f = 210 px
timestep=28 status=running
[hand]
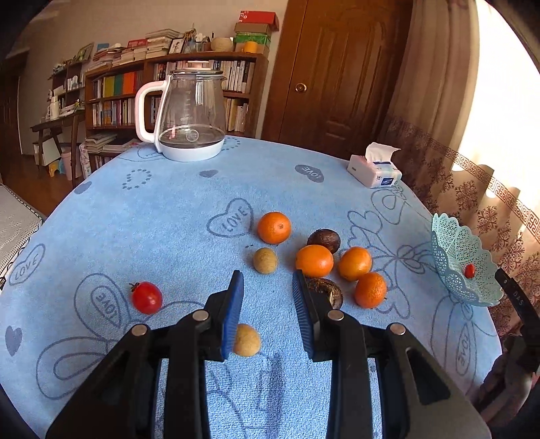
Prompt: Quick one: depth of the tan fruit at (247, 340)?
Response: approx. 140 mm

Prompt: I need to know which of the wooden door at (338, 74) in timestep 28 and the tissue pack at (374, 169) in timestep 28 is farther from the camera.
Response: the wooden door

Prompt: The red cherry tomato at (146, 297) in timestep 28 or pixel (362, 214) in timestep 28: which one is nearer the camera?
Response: the red cherry tomato at (146, 297) in timestep 28

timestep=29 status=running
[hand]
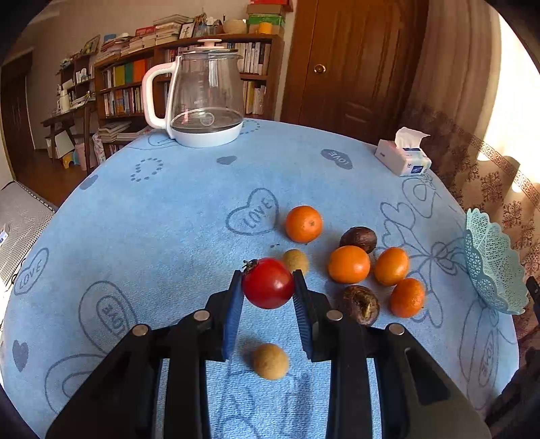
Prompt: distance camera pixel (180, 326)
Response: approx. 68 mm

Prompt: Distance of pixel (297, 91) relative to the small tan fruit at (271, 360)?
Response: approx. 1435 mm

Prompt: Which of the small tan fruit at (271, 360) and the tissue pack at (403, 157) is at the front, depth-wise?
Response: the small tan fruit

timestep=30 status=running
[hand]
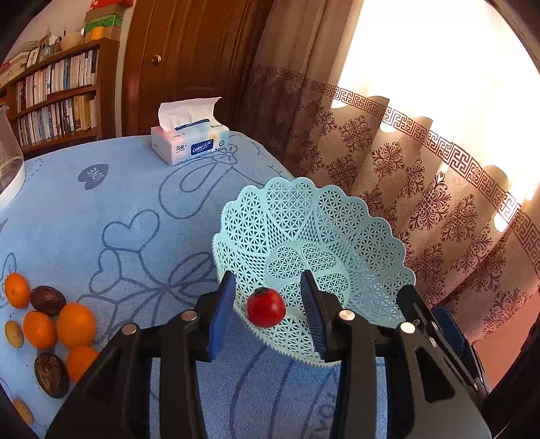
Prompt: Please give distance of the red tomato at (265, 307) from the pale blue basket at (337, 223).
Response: approx. 195 mm

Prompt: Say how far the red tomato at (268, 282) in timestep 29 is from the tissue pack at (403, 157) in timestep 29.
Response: approx. 414 mm

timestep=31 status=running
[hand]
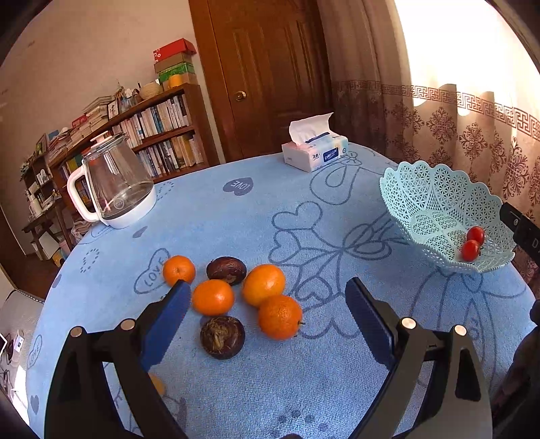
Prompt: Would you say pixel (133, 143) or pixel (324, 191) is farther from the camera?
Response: pixel (133, 143)

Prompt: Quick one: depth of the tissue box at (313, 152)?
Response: approx. 390 mm

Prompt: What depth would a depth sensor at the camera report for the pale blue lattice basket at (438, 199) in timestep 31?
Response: approx. 246 mm

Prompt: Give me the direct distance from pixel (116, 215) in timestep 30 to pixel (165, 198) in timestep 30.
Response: approx. 72 mm

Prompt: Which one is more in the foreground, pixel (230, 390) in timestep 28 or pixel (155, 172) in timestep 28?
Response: pixel (230, 390) in timestep 28

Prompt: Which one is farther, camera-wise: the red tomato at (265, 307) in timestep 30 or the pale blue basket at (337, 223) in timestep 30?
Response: the pale blue basket

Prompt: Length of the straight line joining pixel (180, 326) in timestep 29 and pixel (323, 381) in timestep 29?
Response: approx. 125 mm

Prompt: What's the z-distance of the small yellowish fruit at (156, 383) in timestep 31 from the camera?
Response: approx. 121 mm

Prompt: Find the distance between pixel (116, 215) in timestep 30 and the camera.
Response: approx. 212 mm

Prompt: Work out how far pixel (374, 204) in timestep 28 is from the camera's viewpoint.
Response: approx. 381 mm

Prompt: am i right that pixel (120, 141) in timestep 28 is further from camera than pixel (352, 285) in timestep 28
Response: yes

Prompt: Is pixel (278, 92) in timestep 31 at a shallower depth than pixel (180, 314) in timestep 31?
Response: no

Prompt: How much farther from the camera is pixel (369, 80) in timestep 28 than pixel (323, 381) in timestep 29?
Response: 919 mm

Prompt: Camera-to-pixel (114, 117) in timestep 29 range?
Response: approx. 1258 mm

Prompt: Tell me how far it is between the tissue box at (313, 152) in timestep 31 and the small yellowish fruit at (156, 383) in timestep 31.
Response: approx. 433 mm

